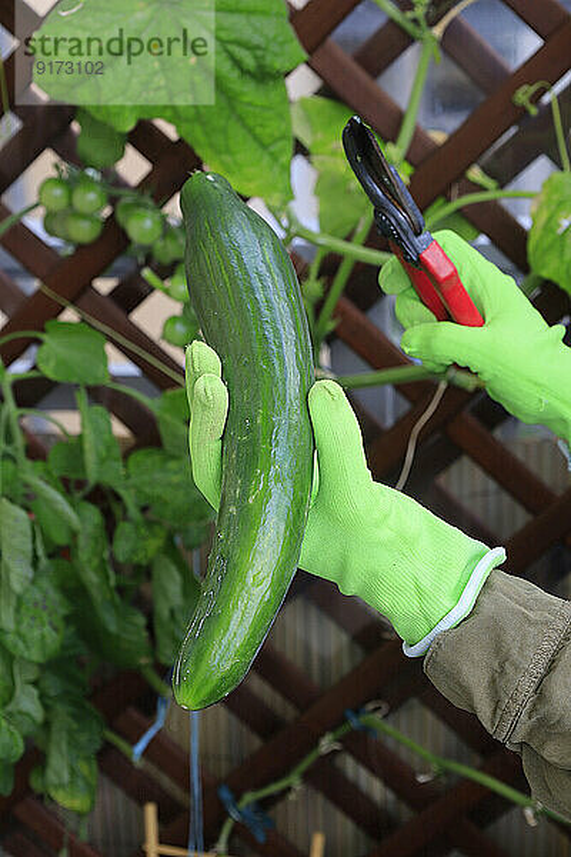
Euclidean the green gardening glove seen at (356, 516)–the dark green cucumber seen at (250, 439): 9 centimetres
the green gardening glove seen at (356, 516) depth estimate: 85 centimetres
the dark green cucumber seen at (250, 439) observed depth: 80 centimetres
